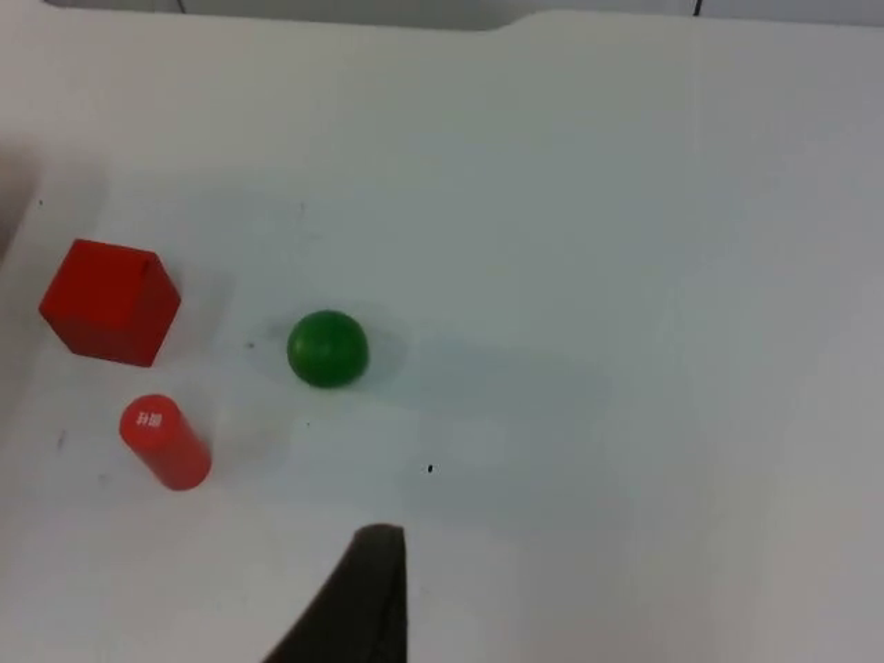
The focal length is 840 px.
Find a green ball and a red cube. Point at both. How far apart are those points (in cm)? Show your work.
Green ball: pixel (328, 350), depth ≈ 44.7 cm
Red cube: pixel (109, 301), depth ≈ 45.0 cm
Gap in the image plane ≈ 11.9 cm
Depth gap = 45.0 − 44.7 = 0.3 cm
Distance = √(gap in the image plane² + depth gap²) = √(11.9² + 0.3²) = 11.9 cm
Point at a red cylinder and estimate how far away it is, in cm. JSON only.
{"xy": [166, 441], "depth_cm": 39.9}
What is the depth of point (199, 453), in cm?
43.5
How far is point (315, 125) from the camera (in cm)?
58.1
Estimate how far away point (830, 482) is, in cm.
44.1
